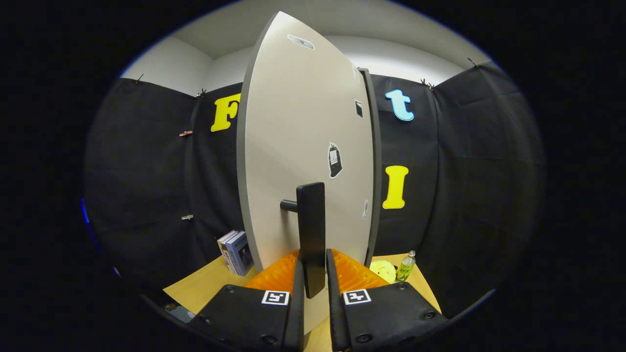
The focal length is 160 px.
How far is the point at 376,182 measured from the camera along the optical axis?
0.388 m

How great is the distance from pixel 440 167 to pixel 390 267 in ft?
2.721

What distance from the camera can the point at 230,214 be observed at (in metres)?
0.875

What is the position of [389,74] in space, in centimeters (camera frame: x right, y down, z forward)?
(54.7, -94.1, 85.3)

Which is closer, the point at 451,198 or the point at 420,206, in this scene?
the point at 451,198

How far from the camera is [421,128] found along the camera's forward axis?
0.860m

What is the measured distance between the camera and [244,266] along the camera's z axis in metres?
0.599

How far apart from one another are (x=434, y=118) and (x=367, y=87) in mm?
883

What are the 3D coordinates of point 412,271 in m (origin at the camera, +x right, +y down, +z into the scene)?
(0.480, 0.512, 0.579)

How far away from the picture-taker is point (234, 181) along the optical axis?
861 mm

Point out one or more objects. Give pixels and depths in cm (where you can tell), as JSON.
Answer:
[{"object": "small green bottle", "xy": [405, 266], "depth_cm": 40.4}, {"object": "wooden table", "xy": [205, 289]}, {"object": "shoe cabinet door", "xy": [299, 146]}]

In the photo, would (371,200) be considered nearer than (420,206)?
Yes

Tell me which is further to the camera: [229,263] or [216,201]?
[216,201]

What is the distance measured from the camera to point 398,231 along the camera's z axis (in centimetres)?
94.3

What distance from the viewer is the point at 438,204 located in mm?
839

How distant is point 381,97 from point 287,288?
1172 mm

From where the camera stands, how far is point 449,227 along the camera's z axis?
71.2cm

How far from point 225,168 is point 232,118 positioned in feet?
1.192
